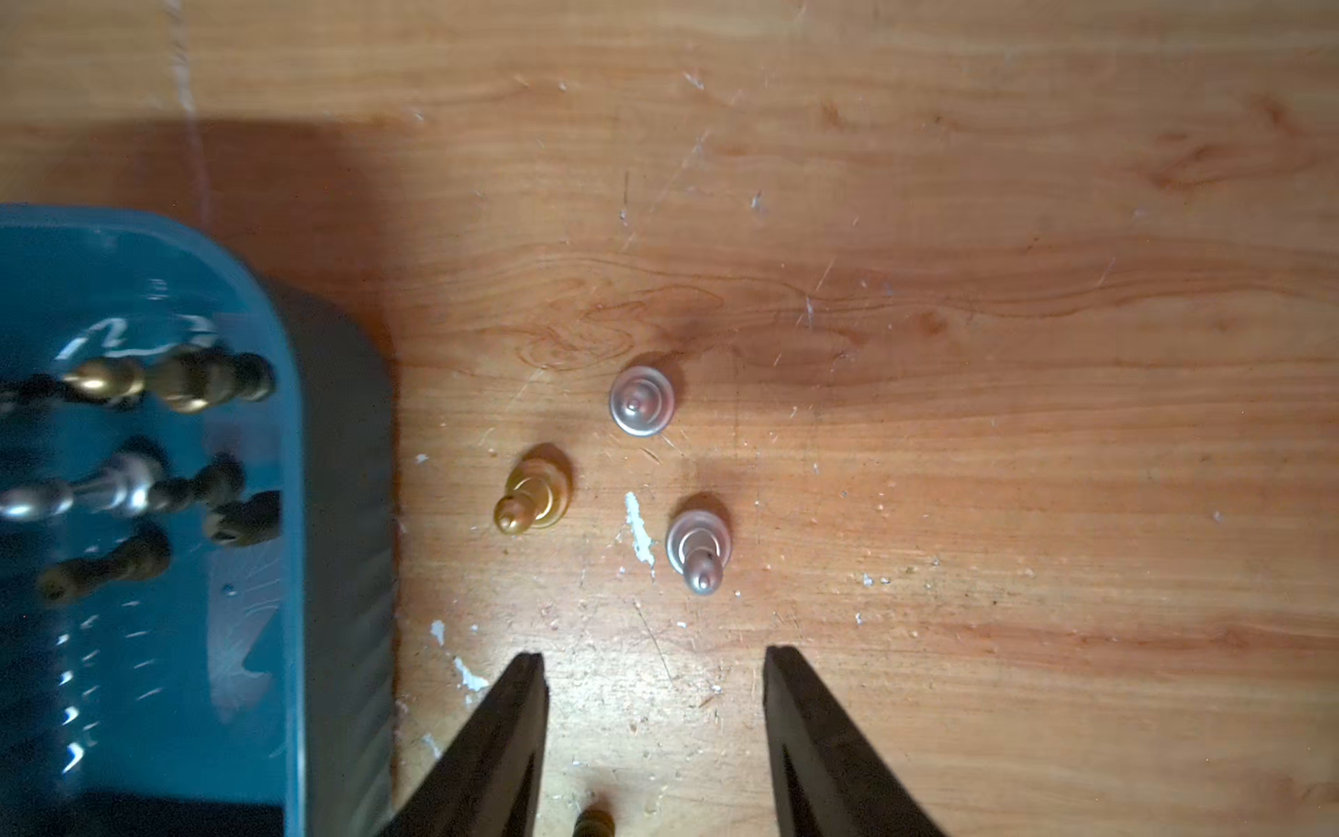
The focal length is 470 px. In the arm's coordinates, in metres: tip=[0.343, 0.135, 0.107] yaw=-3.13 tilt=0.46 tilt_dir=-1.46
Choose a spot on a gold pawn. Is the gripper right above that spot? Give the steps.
Gold pawn: pixel (532, 507)
Spot straight below the gripper: (668, 552)
Offset right in the image: about -0.045 m
Offset up in the image: about 0.021 m
Image right, in the arm's axes = (cos(yaw), sin(yaw)) = (cos(-3.13), sin(-3.13)) = (-1.000, -0.012)
Image up, in the arm's axes = (-sin(yaw), cos(yaw)) = (0.012, -1.000)
Move = offset right * image right + offset up * image up = -0.045 * (-1.000, -0.012) + 0.021 * (0.012, -1.000) = (0.045, -0.020) m
New position = tip + move = (0.343, 0.135) + (0.045, -0.020) = (0.388, 0.115) m
Distance to move = sqrt(0.045^2 + (-0.020)^2) = 0.049 m
Lined up (within 0.02 m)? 0.049 >= 0.02, so no
